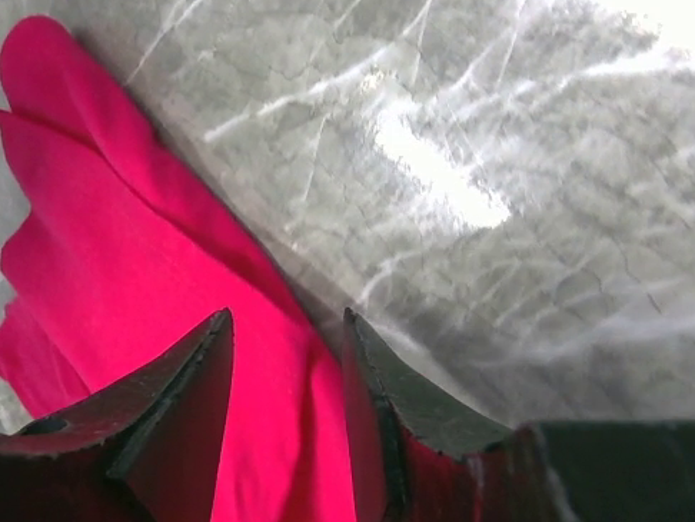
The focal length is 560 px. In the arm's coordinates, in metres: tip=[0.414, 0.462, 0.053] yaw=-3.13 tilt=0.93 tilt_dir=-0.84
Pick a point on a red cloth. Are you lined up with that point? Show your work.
Red cloth: at (127, 252)
Going straight down, the gripper lands at: (359, 298)
Gap right in the picture ≈ -0.097 m
Gap up in the picture ≈ 0.004 m
Picture right, in the arm's axes = (cos(yaw), sin(yaw)) = (cos(-3.13), sin(-3.13)) = (-1.000, -0.012)
Picture up, in the arm's axes = (-sin(yaw), cos(yaw)) = (0.012, -1.000)
Move = gap right × picture right + gap up × picture up = -0.097 × (-1.000, -0.012) + 0.004 × (0.012, -1.000) = (0.097, -0.003) m
New position = tip + move = (0.414, 0.462) + (0.097, -0.003) = (0.511, 0.459) m
Distance to move = √(0.097² + (-0.003)²) = 0.097 m
Lined up (within 0.02 m)? 0.097 ≥ 0.02, so no
